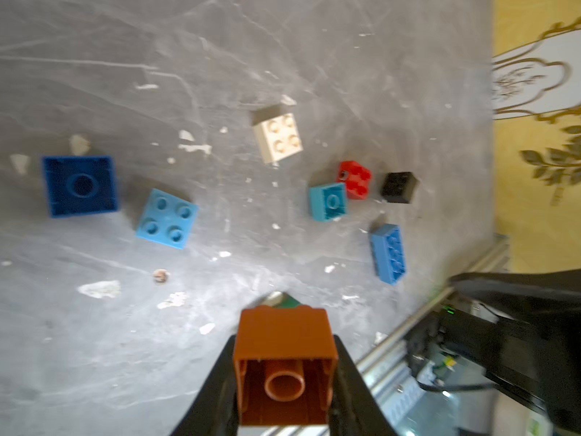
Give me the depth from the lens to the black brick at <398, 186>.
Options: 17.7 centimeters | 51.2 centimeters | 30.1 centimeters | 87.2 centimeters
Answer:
30.1 centimeters
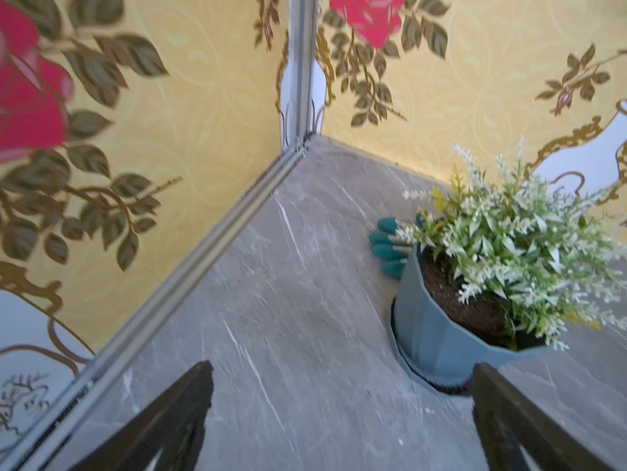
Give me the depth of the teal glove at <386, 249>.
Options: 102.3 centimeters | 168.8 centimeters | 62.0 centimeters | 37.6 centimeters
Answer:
37.6 centimeters
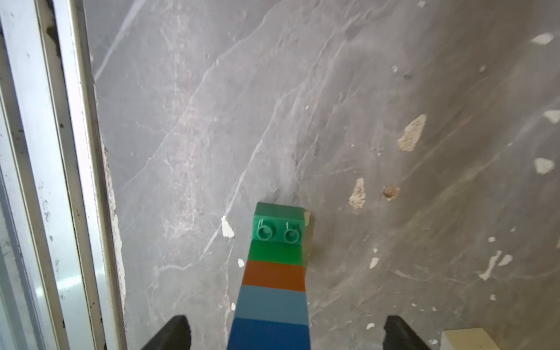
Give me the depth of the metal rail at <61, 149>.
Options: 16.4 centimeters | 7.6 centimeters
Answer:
16.4 centimeters
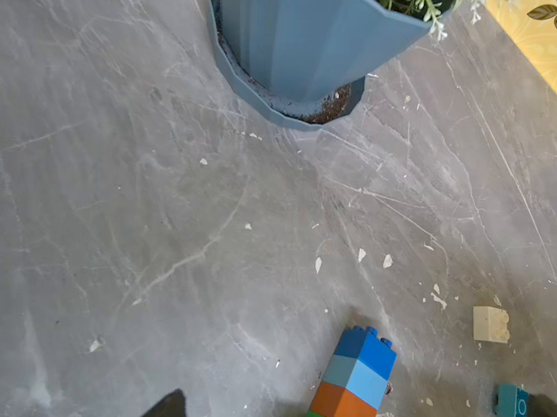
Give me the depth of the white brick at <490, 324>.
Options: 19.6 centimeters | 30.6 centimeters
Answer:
30.6 centimeters
